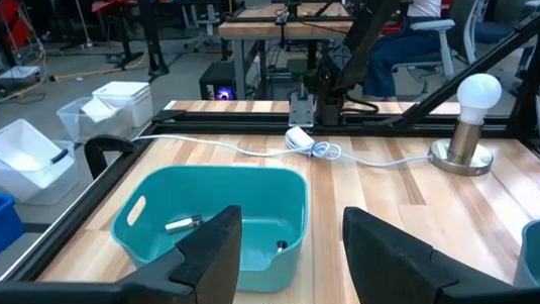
the teal bin at column 186, row 191 approach-axis distance ahead of gripper: 30.9 centimeters
the teal bin at column 186, row 191 sideways correction: 11.7 centimeters left
